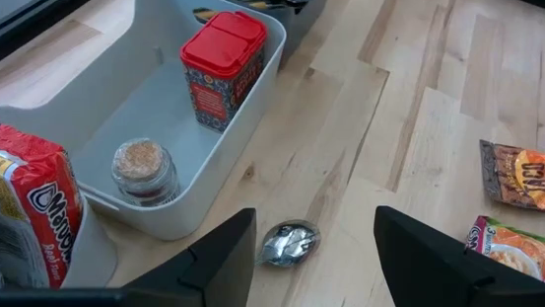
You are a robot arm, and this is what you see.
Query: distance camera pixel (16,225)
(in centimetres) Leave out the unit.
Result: 14.4
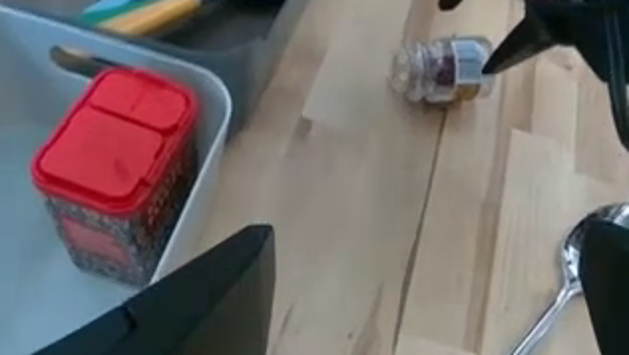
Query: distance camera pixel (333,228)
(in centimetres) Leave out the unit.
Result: 35.8
